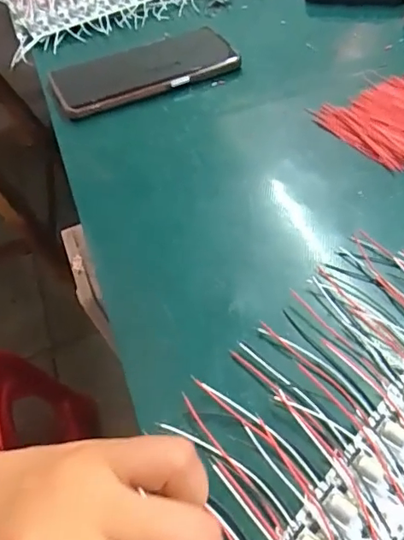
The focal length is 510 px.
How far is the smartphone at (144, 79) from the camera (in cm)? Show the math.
Edge pixels: (55, 99), (230, 46)
Physical size across the view ≈ 16.8 cm
Size in pixels = √((230 − 55)² + (99 − 46)²) = 183 px
Distance from the camera = focal length × physical size / size in pixels = 510 × 16.8 / 183 = 46.8 cm
